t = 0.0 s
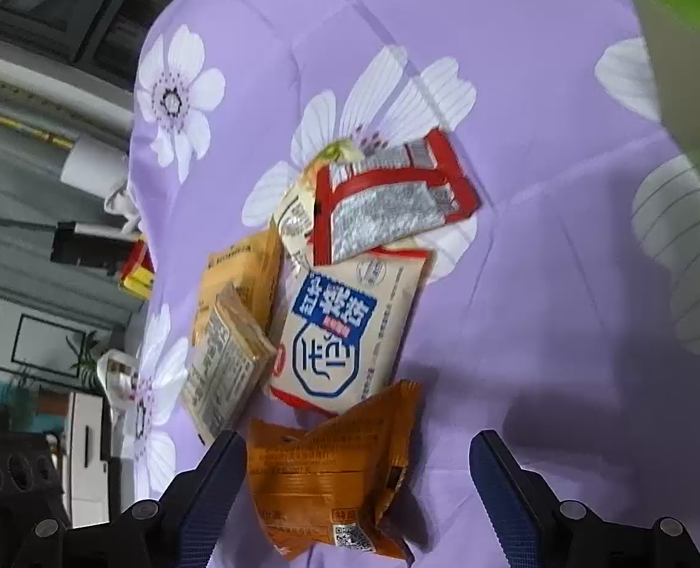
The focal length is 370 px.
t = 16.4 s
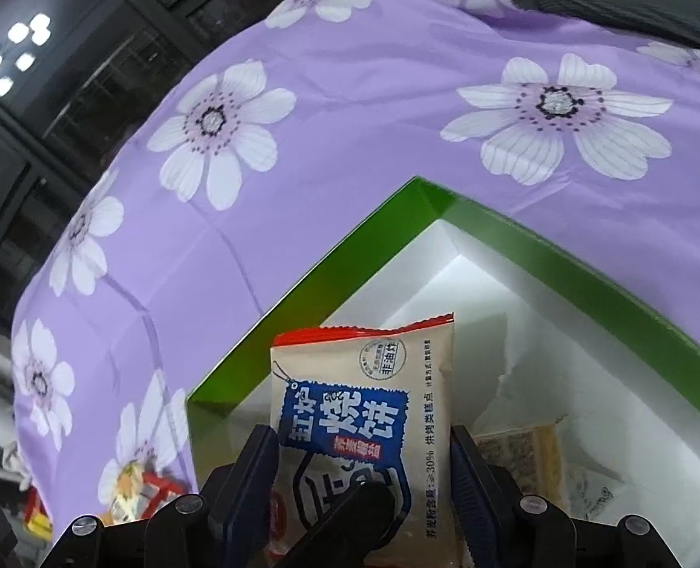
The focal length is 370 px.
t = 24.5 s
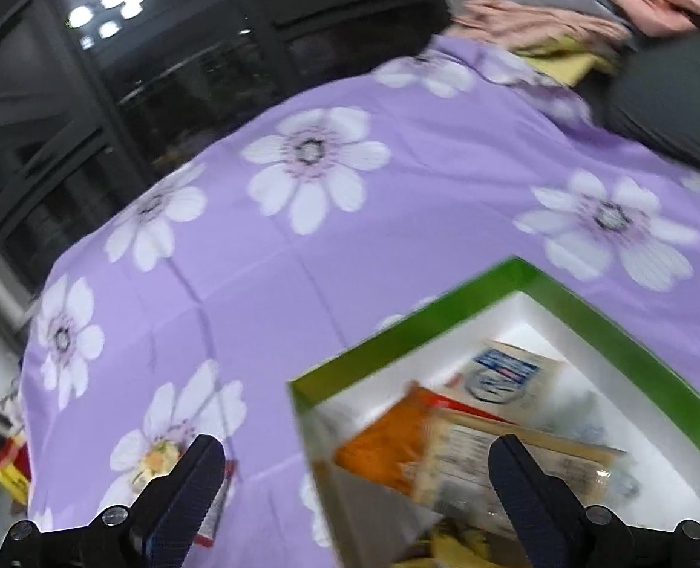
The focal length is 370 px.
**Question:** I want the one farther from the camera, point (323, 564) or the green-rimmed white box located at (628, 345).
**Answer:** point (323, 564)

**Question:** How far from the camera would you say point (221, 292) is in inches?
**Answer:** roughly 22.3 inches

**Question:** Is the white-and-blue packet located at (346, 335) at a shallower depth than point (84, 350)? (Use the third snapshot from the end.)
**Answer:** yes

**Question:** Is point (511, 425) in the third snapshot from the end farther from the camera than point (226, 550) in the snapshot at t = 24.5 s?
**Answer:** no

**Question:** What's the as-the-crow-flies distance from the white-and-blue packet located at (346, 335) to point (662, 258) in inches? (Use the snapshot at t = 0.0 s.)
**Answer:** roughly 5.5 inches

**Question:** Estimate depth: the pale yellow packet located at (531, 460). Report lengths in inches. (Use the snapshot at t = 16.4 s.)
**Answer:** roughly 4.0 inches

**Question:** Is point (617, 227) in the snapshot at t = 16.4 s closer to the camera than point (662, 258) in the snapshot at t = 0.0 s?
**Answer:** no

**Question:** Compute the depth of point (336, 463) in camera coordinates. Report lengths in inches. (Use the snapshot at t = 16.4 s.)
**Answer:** roughly 4.3 inches

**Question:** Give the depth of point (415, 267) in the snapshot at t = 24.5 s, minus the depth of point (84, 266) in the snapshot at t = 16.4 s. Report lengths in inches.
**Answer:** -3.2 inches

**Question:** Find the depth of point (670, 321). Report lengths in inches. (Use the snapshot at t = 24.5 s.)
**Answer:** roughly 9.5 inches

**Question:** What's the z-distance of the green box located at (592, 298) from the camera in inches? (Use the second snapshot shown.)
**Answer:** roughly 5.0 inches

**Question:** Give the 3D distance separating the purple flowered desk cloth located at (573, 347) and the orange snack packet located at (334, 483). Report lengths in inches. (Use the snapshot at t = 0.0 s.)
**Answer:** roughly 3.9 inches

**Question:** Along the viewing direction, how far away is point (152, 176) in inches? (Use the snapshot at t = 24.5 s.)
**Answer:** roughly 44.1 inches

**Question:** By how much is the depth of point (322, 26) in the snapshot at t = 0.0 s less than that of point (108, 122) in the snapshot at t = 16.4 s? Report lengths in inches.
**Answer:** 26.1 inches

